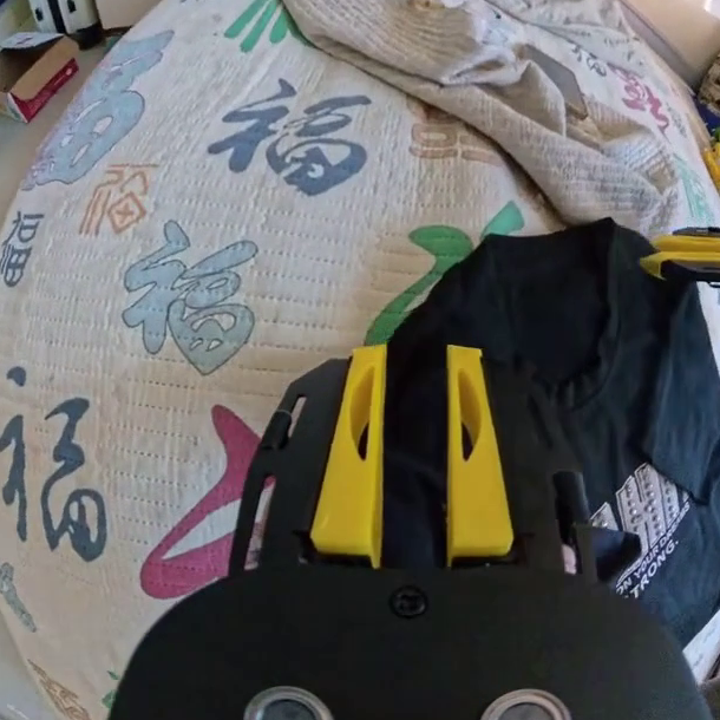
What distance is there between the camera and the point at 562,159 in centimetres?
20.8

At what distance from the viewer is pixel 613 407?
22.7 centimetres

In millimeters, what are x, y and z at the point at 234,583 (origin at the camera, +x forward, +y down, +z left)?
(53, 42, 25)

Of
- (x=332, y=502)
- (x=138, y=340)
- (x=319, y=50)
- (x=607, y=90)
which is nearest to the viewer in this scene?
(x=332, y=502)

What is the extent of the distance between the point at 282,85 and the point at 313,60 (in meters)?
0.044

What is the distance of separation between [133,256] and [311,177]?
0.122 meters

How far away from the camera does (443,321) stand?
18.6 cm

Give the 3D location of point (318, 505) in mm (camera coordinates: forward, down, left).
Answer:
(72, 33, 10)

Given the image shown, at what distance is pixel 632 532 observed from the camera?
8.54 inches

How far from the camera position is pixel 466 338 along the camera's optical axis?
188 mm

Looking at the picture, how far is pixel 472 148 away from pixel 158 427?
0.285m

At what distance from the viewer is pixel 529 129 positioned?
201 mm

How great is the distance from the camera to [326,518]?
68mm

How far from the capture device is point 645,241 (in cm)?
23.6

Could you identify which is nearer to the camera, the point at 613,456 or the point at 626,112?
the point at 613,456

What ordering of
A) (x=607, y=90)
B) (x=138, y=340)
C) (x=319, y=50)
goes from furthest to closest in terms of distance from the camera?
1. (x=607, y=90)
2. (x=319, y=50)
3. (x=138, y=340)

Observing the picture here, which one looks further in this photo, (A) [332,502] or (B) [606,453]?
(B) [606,453]

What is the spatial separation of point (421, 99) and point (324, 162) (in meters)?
0.110

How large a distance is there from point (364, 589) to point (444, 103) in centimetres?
30.2

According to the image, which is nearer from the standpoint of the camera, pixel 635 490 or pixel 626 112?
pixel 635 490

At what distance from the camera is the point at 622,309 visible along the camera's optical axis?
237 millimetres

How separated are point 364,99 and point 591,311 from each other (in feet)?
0.837

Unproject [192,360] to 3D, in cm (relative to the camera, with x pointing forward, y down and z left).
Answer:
(17.4, 0.1, 9.3)
